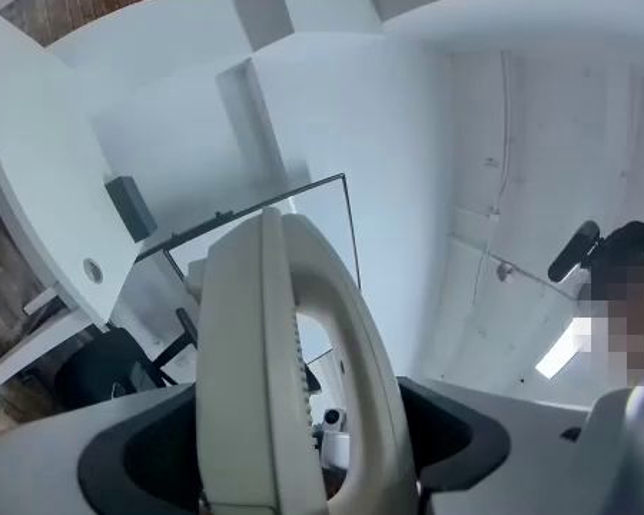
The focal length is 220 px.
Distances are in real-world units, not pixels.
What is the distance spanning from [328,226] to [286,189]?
11.82 inches

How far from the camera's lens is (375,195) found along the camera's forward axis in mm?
1431

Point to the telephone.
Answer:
(276,402)

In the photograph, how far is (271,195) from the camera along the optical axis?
1194mm

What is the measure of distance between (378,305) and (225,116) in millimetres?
1852

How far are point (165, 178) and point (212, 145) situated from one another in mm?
281

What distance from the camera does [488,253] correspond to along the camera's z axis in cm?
179.5

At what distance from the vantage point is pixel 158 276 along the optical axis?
102.5 cm

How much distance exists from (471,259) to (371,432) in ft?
8.032

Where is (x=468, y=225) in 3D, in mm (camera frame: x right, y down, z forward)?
(1402, -329, 1891)

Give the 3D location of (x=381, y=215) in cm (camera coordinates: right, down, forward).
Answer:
(42.3, -30.4, 152.8)

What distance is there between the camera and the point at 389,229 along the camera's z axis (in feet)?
5.360

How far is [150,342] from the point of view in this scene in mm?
1112

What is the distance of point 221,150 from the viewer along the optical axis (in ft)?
3.187

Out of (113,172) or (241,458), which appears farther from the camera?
(113,172)

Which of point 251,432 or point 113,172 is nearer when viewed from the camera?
point 251,432

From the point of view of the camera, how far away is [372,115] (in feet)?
3.889

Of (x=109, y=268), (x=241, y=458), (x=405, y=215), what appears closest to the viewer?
(x=241, y=458)
